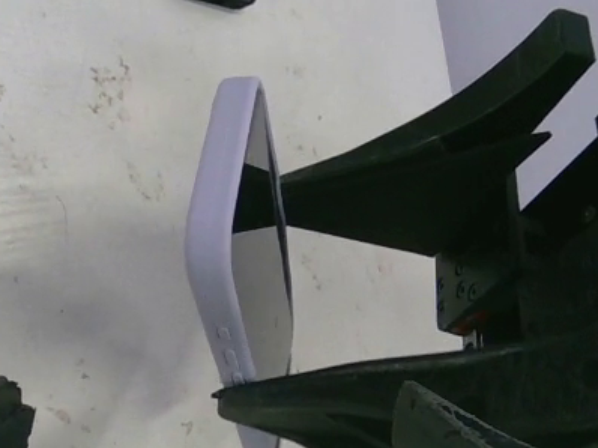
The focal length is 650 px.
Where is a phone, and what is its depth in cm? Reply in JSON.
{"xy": [236, 226], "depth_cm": 16.9}
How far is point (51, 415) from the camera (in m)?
0.269
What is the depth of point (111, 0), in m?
0.316
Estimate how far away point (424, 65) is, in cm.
65.0
